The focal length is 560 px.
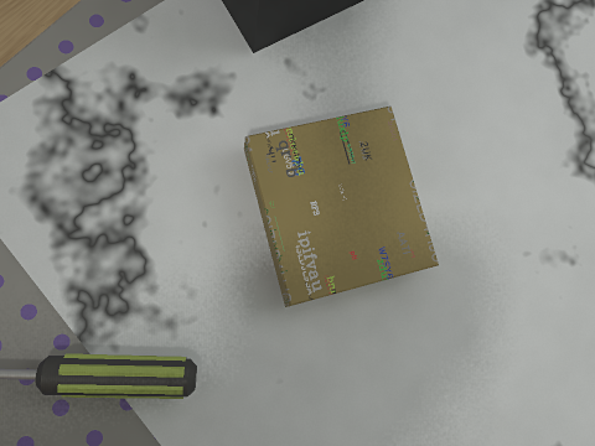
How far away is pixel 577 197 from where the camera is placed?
1.001 feet

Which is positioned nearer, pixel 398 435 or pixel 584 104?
pixel 398 435

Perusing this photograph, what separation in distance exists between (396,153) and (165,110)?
0.117 m

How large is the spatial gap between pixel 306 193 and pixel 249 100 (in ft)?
0.208

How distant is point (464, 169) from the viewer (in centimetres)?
29.9

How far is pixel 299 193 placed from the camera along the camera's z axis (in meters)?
0.263

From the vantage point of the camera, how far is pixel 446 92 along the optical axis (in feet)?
1.003

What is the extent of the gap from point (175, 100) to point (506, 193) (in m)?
0.181

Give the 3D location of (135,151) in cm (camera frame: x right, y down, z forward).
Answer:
(-8.0, -3.5, 27.8)

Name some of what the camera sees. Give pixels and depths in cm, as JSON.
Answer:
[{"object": "box", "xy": [339, 205], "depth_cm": 26.4}, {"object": "screwdriver", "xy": [94, 376], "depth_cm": 24.2}]

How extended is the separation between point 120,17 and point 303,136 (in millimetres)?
115

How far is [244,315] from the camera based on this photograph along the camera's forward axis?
0.890ft

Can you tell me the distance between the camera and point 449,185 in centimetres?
29.6

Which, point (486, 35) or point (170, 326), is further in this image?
point (486, 35)

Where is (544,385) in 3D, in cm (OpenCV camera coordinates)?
(12.7, 8.4, 28.4)

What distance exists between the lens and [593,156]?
311 millimetres

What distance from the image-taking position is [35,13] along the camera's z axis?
0.998 m

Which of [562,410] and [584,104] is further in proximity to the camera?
[584,104]
